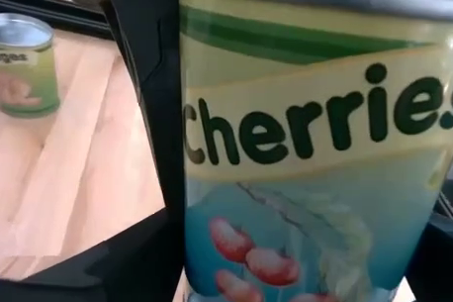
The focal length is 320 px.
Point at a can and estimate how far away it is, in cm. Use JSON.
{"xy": [15, 36], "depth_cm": 33.9}
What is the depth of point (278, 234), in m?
0.068
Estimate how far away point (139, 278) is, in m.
0.074
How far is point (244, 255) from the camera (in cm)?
7.3
